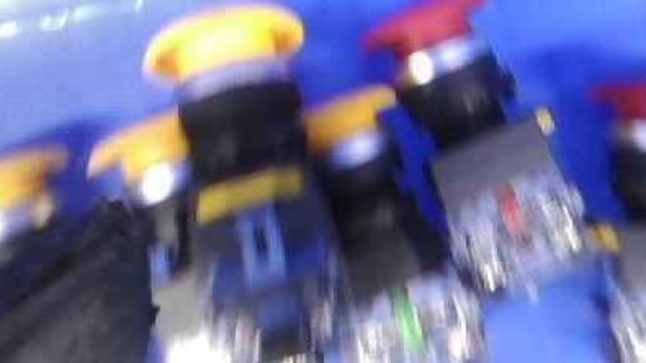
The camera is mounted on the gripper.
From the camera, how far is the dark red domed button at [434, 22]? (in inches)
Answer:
8in
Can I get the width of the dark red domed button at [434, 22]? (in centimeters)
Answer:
1cm
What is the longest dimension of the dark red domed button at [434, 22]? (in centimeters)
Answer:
4cm
